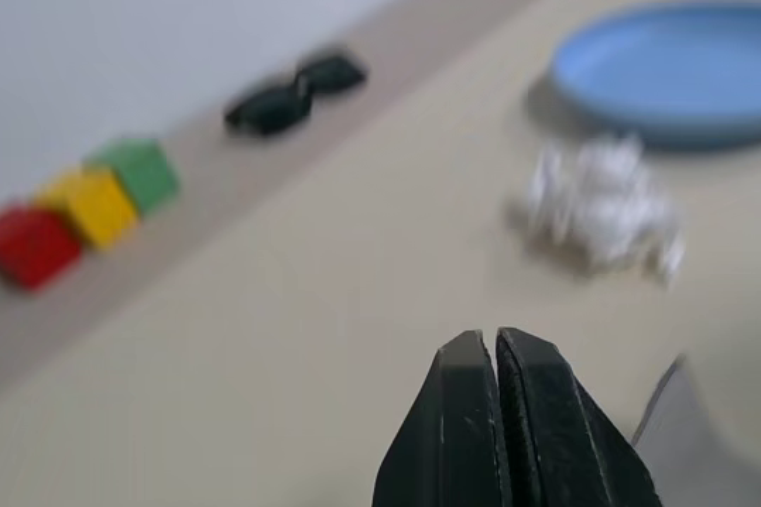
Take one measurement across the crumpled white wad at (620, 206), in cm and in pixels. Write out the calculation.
Physical size ≈ 7.4 cm
Edge pixels: (523, 192), (677, 215)
Apparent size = √((677 - 523)² + (215 - 192)²) = 156 px
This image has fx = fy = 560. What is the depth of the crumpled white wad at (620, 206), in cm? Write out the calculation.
Distance = focal length × physical size / apparent size = 560 × 7.4 / 156 = 26.6 cm
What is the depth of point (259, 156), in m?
0.429
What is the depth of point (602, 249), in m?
0.246
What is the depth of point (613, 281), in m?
0.251
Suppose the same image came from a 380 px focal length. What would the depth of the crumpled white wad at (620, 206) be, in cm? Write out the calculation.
Distance = focal length × physical size / apparent size = 380 × 7.4 / 156 = 18.0 cm
